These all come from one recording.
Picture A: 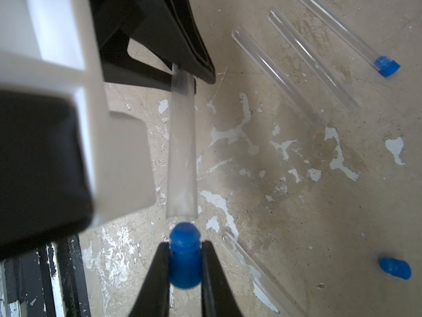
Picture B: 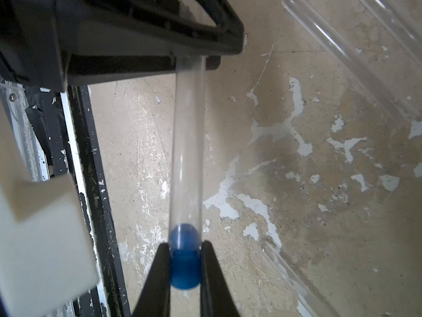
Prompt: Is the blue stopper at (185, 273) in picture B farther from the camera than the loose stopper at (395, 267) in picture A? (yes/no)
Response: No

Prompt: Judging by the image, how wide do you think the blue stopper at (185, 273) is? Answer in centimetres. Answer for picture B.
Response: About 1.3 cm

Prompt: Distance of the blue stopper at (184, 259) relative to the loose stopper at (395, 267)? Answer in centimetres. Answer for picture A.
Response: About 26.3 cm

